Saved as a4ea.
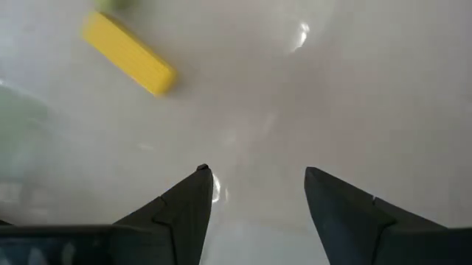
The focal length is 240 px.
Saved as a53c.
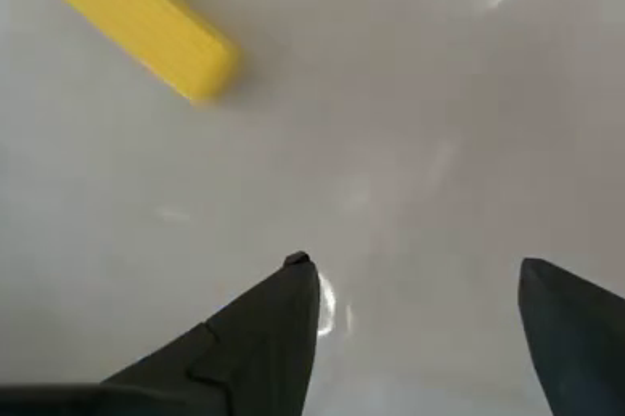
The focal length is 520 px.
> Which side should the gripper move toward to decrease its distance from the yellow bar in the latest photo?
left
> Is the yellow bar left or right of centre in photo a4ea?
left
